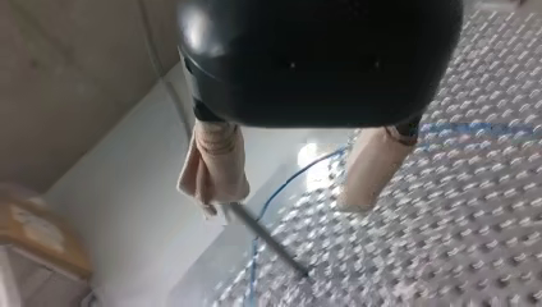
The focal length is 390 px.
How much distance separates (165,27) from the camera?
2458 mm

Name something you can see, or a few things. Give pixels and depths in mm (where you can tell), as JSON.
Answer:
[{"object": "thin metal post", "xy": [269, 242], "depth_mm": 314}, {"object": "cable", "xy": [286, 182]}]

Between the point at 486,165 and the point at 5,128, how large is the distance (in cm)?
232.2

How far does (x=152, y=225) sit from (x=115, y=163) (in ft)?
2.114

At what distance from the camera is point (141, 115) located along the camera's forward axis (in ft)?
7.509

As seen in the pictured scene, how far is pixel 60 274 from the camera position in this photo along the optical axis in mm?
1362

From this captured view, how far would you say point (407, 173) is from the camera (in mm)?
367

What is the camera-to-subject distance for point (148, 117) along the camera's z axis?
2233mm

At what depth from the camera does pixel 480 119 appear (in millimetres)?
367

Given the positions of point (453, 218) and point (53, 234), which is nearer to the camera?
point (453, 218)

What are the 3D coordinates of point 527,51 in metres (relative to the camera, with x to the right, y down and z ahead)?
(0.255, -0.115, 0.393)

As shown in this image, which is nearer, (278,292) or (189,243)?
(278,292)

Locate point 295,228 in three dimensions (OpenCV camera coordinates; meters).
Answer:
(0.020, 0.062, 0.384)

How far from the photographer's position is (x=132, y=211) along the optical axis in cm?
171.4

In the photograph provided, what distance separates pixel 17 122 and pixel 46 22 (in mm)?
548

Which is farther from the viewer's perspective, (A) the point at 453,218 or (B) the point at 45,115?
(B) the point at 45,115

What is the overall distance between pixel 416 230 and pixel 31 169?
232.2cm

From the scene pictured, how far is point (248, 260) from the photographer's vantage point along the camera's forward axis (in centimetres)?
38.9
